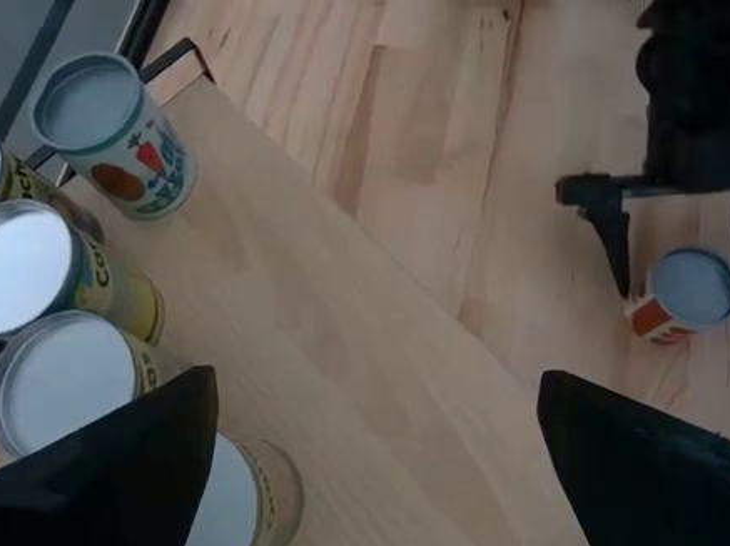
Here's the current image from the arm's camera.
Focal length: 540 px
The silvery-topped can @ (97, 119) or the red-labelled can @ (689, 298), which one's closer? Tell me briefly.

The silvery-topped can, it seems.

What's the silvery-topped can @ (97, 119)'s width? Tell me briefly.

Something like 5.6 cm.

